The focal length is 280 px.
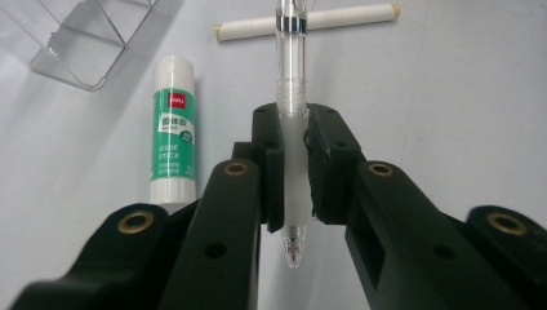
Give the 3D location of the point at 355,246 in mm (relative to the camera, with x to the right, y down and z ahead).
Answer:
(24, 27, 82)

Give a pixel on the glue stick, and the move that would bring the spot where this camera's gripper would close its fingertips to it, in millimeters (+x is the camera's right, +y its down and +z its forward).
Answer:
(174,133), offset (-62, -8, 55)

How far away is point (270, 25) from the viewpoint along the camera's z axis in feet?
0.692

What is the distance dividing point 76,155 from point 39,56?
0.295 feet

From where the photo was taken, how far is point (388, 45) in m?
0.219

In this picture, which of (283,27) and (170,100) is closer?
(283,27)

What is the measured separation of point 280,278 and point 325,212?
87 millimetres

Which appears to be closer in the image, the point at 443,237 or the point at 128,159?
the point at 443,237

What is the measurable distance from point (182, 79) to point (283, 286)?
0.139 meters

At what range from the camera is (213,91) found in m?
0.201

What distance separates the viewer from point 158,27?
0.219 m

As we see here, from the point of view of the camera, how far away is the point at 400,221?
0.062m

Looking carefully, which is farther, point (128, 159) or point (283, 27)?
point (128, 159)

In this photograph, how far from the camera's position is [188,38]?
0.216 meters

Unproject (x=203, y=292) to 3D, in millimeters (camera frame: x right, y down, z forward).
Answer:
(-12, 23, 47)

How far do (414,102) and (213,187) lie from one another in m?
0.180

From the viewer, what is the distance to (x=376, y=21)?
0.729 ft

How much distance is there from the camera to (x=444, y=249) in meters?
0.056

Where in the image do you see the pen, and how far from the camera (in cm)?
(290, 97), 9.7 cm
